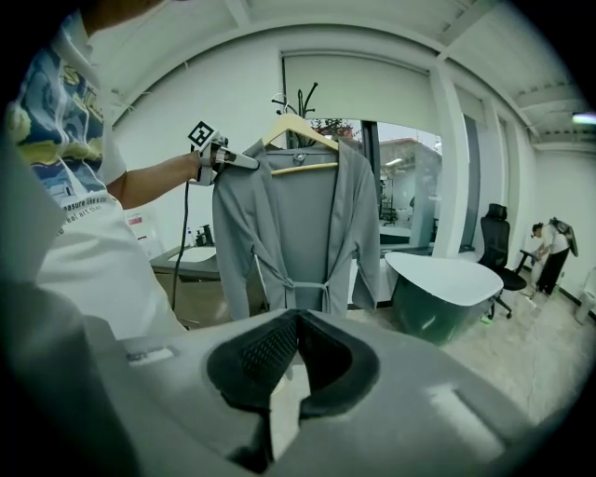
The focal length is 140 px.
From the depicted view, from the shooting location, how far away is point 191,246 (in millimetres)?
1058

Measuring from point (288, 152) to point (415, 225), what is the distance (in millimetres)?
1711

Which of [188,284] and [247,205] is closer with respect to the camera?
[247,205]

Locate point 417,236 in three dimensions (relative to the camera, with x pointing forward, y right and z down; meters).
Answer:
(1.397, 1.420, -0.022)

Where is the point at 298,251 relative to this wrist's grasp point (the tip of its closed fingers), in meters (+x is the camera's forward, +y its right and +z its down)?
(0.293, 0.005, -0.016)

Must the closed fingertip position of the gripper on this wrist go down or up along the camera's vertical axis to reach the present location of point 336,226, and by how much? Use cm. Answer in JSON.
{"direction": "up", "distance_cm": 8.4}

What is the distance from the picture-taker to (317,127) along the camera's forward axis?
1.066m

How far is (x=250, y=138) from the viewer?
0.878 metres

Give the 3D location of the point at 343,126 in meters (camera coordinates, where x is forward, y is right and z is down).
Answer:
(1.050, 0.399, -1.013)

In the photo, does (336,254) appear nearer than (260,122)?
Yes

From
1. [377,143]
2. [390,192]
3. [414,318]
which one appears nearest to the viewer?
[414,318]

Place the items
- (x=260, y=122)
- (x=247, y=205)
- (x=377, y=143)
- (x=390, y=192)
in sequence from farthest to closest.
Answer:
1. (x=390, y=192)
2. (x=377, y=143)
3. (x=260, y=122)
4. (x=247, y=205)

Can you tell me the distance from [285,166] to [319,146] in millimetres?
118

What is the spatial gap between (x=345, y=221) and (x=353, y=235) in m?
0.048

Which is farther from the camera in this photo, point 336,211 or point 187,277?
point 187,277

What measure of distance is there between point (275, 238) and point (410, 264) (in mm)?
1098

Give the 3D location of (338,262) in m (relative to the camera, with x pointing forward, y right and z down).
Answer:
(0.395, 0.114, 0.070)

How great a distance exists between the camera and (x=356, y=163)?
13.99 inches

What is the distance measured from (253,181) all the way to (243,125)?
2.990 ft

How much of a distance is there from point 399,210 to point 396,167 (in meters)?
0.446

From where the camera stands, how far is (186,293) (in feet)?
2.504

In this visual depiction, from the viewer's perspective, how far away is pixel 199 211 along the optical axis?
3.398ft

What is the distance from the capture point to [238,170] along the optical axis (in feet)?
1.078

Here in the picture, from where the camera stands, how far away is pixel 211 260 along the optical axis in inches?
31.40

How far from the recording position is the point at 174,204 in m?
1.040

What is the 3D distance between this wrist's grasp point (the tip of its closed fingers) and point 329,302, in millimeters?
357

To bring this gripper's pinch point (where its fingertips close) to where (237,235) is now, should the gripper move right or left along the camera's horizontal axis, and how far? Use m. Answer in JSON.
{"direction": "left", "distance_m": 0.165}
